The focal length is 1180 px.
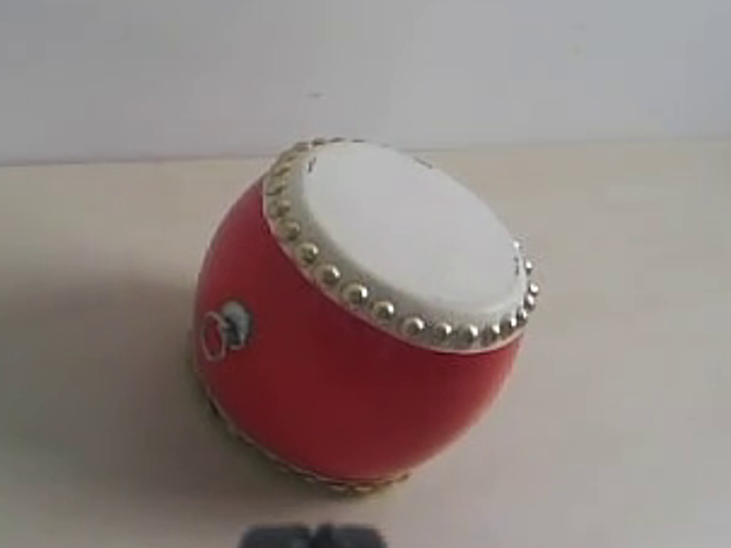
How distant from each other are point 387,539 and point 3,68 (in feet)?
0.88

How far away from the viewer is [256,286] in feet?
1.50

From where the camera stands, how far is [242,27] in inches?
23.46

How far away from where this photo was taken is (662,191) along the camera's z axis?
88.7 cm

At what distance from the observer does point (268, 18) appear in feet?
1.97

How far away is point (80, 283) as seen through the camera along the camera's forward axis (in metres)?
0.54

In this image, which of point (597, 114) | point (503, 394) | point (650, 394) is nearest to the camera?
point (503, 394)

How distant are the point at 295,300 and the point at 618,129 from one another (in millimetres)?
518

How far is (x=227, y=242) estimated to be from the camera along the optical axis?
47.9 centimetres

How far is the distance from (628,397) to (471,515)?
0.550 feet

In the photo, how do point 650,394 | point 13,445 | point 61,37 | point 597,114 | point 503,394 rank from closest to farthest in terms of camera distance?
point 13,445
point 61,37
point 503,394
point 650,394
point 597,114

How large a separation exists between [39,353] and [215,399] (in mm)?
76

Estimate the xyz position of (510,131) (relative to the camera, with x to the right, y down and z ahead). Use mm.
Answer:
(98, -97, 816)

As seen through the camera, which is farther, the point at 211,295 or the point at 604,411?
the point at 604,411

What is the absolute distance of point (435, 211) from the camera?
0.50 meters

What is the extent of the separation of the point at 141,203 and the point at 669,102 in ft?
1.56

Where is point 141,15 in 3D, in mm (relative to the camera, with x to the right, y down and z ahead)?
(-105, -120, 552)

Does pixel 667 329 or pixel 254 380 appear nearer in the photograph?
pixel 254 380

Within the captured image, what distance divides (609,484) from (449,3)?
27.8 cm

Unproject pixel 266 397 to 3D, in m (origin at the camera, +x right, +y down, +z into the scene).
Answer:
(-0.039, 0.049, 0.470)

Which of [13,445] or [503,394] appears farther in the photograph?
[503,394]

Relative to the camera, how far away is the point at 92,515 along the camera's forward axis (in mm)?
441

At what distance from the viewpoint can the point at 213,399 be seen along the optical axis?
494 mm
